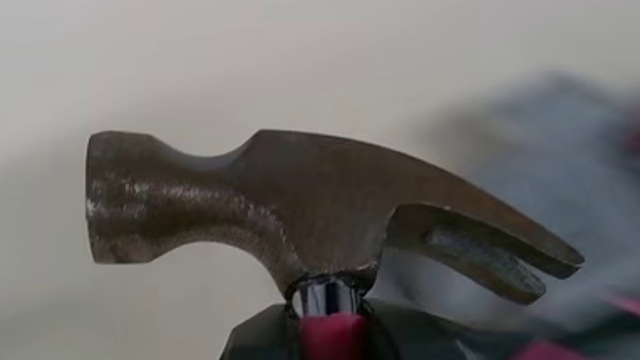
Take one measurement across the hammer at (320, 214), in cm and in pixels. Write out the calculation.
Physical size ≈ 6.8 cm
Edge pixels: (86, 208), (532, 220)
Apparent size = sqrt((532 - 86)^2 + (220 - 208)^2) = 446 px
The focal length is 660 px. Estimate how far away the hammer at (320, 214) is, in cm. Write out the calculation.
Distance from the camera = focal length * physical size / apparent size = 660 * 6.8 / 446 = 10.1 cm
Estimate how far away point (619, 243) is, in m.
0.204
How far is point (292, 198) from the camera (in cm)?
9.8
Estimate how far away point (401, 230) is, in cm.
10.4
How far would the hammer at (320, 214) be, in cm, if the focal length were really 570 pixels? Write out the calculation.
Distance from the camera = focal length * physical size / apparent size = 570 * 6.8 / 446 = 8.7 cm
